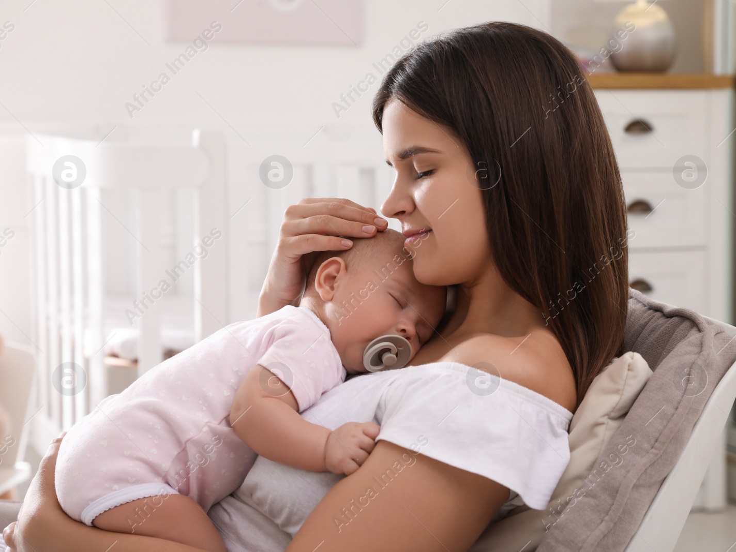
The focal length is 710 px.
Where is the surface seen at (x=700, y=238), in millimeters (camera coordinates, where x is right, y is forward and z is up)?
(1140, 2408, 128)

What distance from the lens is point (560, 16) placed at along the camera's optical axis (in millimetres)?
2844

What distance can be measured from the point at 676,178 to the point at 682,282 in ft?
1.18

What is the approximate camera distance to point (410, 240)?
958mm

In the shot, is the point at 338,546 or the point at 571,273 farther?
the point at 571,273

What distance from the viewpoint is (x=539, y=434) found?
779mm

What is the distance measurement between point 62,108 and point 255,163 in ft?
3.35

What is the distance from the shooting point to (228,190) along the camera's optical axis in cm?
197

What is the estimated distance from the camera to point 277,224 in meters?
2.64

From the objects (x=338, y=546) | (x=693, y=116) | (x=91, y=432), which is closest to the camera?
(x=338, y=546)

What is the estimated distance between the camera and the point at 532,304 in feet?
3.12

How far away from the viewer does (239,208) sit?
197 cm

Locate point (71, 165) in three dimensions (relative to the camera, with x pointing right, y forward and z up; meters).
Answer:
(-0.71, 1.72, 0.27)

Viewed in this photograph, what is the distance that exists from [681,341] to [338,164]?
1382mm

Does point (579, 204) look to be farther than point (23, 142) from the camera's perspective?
No

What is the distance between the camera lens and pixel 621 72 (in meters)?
2.53

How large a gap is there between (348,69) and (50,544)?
227cm

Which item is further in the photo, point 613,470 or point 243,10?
point 243,10

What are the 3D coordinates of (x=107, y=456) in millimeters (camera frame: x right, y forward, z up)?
(-305, 835, -211)

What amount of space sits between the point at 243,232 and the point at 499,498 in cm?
138

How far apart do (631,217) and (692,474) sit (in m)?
1.73

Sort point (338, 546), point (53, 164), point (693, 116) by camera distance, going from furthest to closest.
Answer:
point (693, 116), point (53, 164), point (338, 546)

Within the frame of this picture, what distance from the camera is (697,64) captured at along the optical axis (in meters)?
3.01
